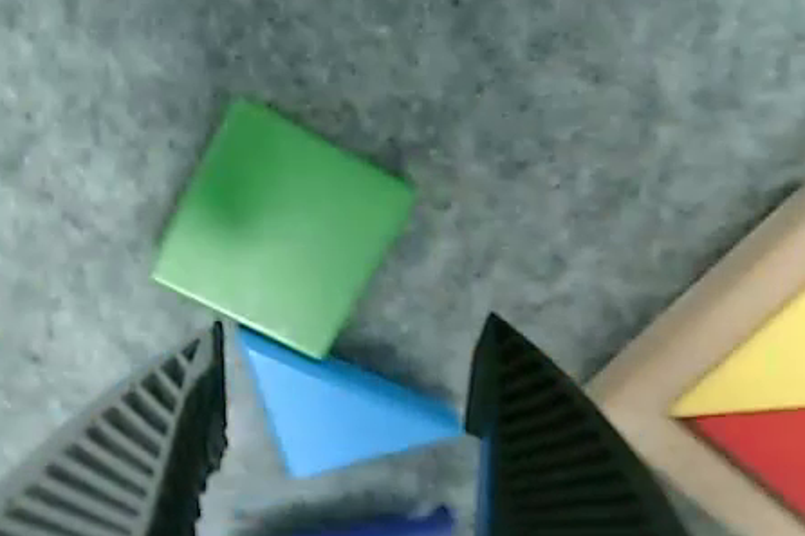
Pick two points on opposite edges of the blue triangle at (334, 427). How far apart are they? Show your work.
True size ~ 2.2 cm
Edge pixels: (320, 471), (355, 366)
Apparent size = sqrt((355 - 320)**2 + (471 - 366)**2) = 111 px
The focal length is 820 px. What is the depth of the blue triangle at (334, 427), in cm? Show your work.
Depth = focal length * true size / apparent size = 820 * 2.2 / 111 = 16.3 cm
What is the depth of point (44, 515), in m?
0.09
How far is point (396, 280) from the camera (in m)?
0.16
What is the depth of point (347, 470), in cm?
17.2
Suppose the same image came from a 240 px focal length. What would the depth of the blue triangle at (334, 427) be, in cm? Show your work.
Depth = focal length * true size / apparent size = 240 * 2.2 / 111 = 4.8 cm
